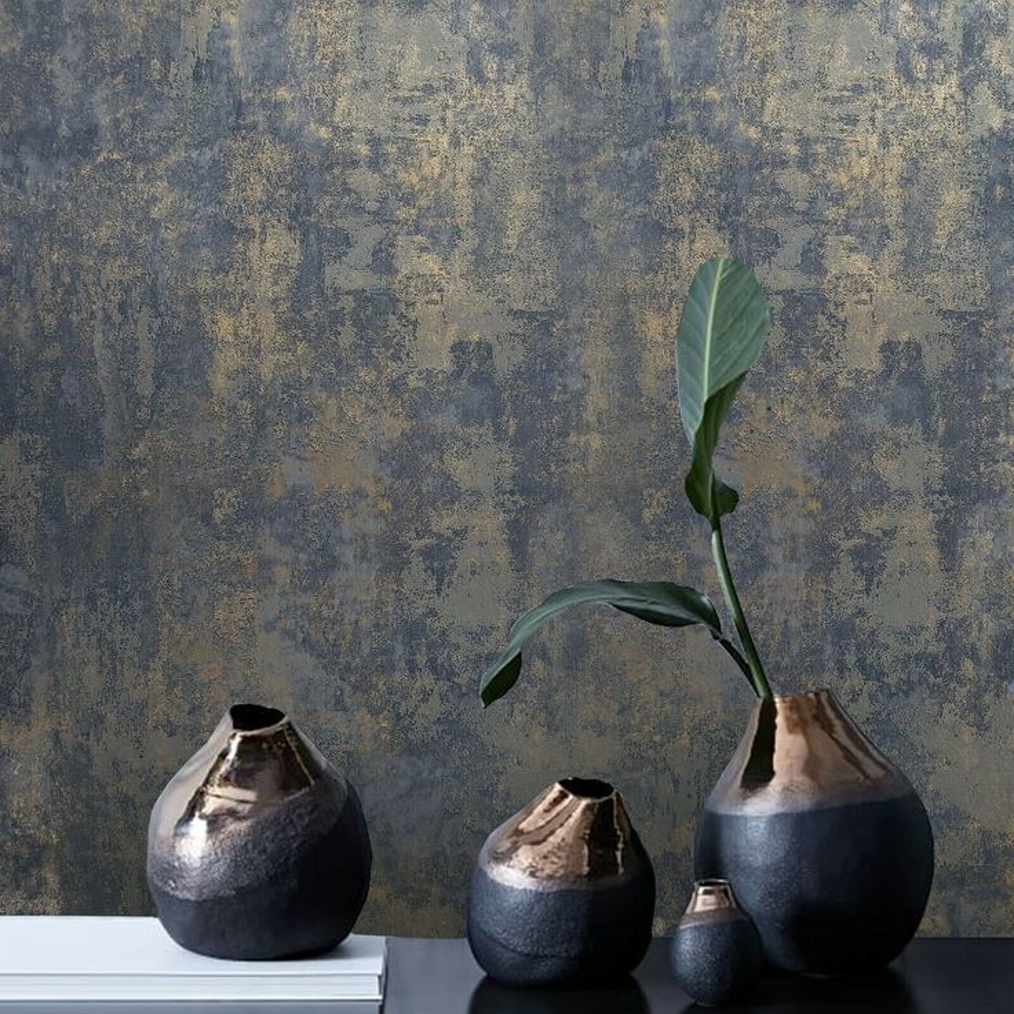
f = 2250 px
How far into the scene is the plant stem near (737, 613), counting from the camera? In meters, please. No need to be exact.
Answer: 1.6 m.
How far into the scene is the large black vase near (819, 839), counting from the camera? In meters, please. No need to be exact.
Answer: 1.6 m.
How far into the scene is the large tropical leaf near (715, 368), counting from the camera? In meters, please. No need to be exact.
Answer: 1.6 m.
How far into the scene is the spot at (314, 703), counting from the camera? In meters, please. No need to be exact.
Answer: 1.8 m.
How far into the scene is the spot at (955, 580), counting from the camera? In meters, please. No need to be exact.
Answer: 1.9 m.
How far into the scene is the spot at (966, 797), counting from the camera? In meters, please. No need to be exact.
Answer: 1.9 m.
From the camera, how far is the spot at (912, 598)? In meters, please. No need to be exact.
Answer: 1.9 m.
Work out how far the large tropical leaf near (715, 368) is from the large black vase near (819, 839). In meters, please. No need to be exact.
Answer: 0.3 m.
